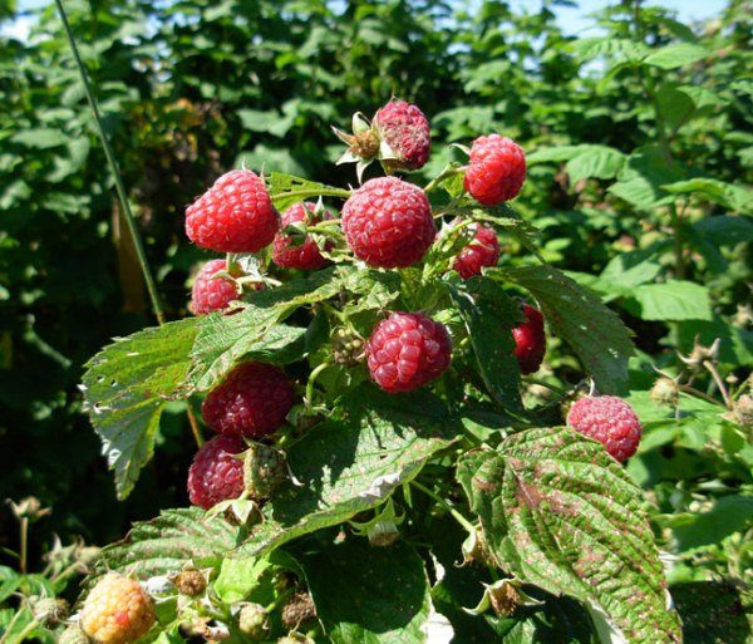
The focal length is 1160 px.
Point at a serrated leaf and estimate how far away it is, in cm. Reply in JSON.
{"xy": [352, 463], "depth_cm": 26.4}
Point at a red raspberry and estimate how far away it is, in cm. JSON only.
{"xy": [234, 215], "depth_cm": 26.8}
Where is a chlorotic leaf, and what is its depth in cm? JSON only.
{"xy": [136, 393], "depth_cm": 28.4}
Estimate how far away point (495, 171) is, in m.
0.273
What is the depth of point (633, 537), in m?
0.248
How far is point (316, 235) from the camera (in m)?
0.288
